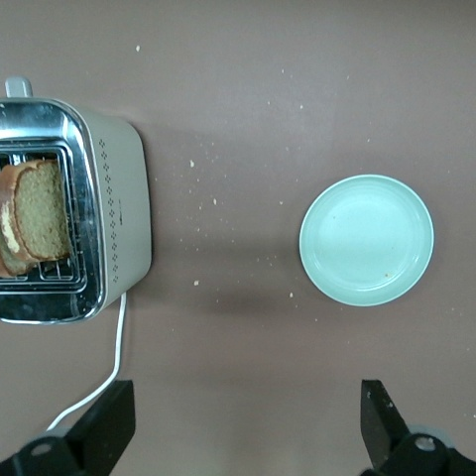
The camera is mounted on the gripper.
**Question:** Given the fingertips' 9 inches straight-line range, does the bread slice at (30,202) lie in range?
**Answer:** No

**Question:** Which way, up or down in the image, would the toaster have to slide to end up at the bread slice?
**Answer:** down

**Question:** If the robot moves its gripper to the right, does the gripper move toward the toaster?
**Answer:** No

